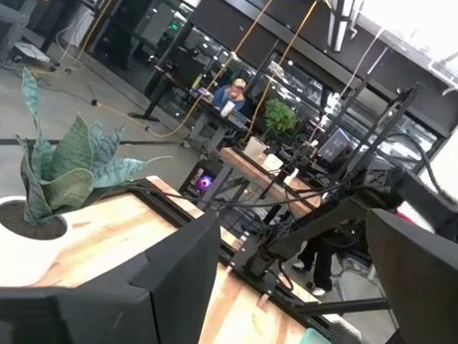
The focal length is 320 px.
(1) How far do the fingertips need to slide left or right to match up with the potted plant at column 8, row 240 (millimeters)? Roughly is fine.
Solution: 311 mm to the left.
(2) Give the along-axis distance from the fingertip plane to the potted plant at column 8, row 240. (in millimeters) Roughly is fine.
Solution: It's 227 mm.
(3) In this camera frame, is the potted plant at column 8, row 240 above or below where the gripper is pointing, i.e. should it move up or down?
Solution: Move down in the image.
